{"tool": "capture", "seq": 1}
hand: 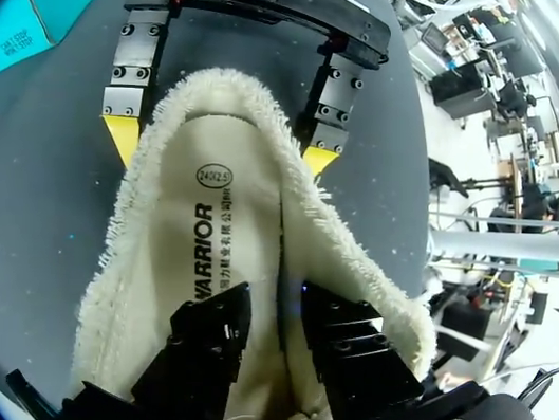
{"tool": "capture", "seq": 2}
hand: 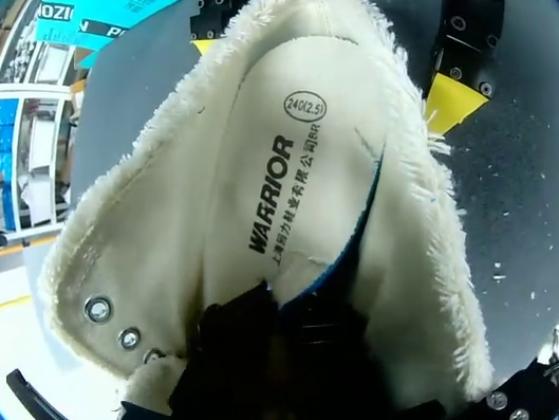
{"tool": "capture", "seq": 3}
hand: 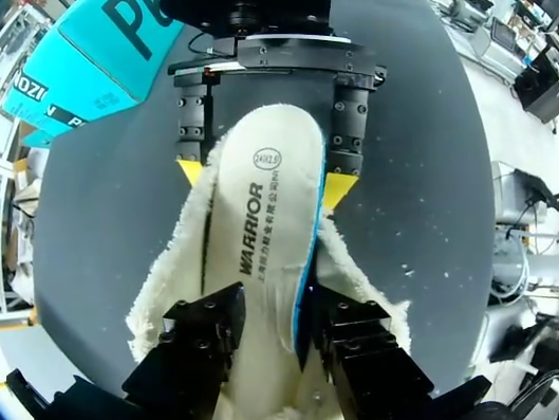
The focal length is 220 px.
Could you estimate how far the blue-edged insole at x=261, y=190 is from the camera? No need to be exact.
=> 117 millimeters
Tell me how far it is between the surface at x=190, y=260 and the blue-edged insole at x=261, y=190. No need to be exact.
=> 53 millimeters
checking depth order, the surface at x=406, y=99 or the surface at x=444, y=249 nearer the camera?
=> The surface at x=444, y=249
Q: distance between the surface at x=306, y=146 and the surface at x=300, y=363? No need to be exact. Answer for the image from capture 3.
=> 114 millimeters
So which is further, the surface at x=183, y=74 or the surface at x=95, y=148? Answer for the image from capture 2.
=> The surface at x=95, y=148
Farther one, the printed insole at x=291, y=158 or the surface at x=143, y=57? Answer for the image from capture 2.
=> The surface at x=143, y=57
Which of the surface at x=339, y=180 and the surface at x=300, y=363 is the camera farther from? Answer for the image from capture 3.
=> The surface at x=339, y=180
